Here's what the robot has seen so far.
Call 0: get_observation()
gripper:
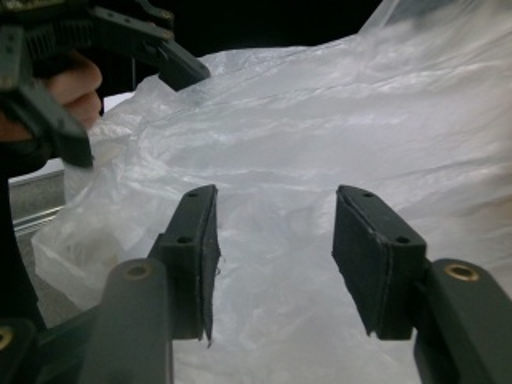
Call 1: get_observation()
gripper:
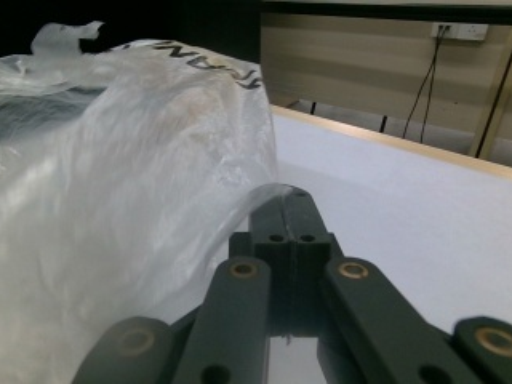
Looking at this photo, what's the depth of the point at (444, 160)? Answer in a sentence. The picture puts the point at (444, 160) at a depth of 465 mm.
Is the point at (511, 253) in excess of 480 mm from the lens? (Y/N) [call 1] N.
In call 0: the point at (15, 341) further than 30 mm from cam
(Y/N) Y.
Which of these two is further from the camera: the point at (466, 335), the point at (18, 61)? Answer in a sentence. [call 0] Between the point at (466, 335) and the point at (18, 61), the one lying at greater depth is the point at (18, 61).
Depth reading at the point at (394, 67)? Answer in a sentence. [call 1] The camera is separated from the point at (394, 67) by 1463 mm.
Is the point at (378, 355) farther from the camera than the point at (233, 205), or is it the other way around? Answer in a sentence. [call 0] Of the pair the point at (378, 355) and the point at (233, 205), the one farther out is the point at (233, 205).
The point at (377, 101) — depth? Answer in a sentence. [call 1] The camera is separated from the point at (377, 101) by 1584 mm.
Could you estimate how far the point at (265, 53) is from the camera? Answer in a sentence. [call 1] The z-distance from the camera to the point at (265, 53) is 1821 mm.
